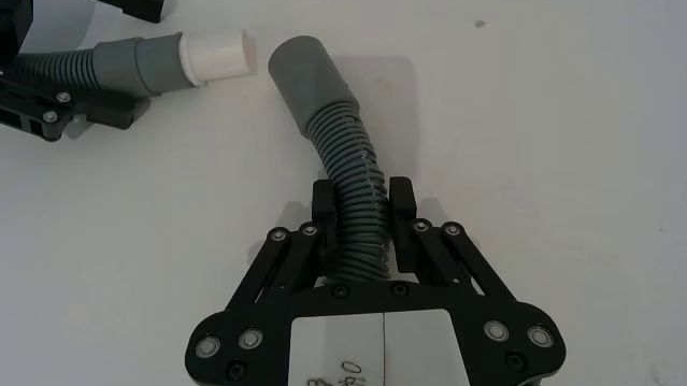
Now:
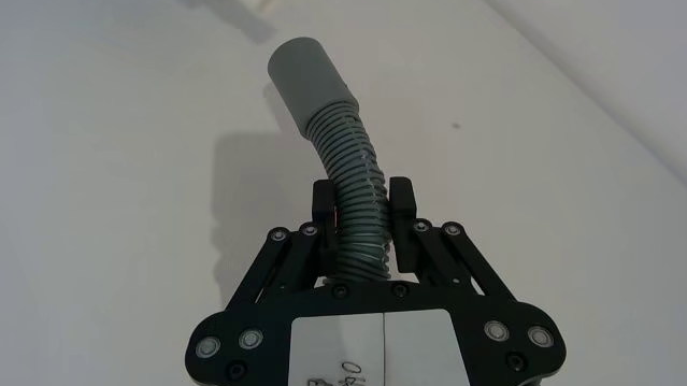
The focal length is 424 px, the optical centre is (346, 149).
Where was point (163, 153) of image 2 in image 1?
[116, 201]
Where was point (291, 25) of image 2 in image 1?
out of view
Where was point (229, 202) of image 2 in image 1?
[207, 243]
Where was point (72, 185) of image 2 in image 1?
[22, 275]
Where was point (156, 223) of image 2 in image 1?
[126, 296]
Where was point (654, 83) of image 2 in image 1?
out of view
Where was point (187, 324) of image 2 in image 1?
out of view
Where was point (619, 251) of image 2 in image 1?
out of view
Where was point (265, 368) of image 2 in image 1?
on the gripper
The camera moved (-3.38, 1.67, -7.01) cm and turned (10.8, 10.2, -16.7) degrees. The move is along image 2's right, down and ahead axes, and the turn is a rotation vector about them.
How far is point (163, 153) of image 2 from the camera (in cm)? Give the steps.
Same point in image 1: (116, 201)
Lens distortion: small
With the camera's turn undone = (116, 201) rotated by (-10.8, -10.2, 16.7) degrees = (-20, 203)
Disparity in x = -20 - 163 = -183 px
Pixels from centre = -20 - 346 = -366 px
Depth = (focal length * move right - pixels from centre * move ahead) / disparity = (424 * (-3.38) - (-366) * (-7.01)) / (-183) = (-1433.12 - 2565.66) / (-183) = -3998.78 / (-183) = 21.9 cm
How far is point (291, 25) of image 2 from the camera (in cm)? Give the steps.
Same point in image 1: out of view, so can't triangulate
Estimated depth ~ 28.4 cm
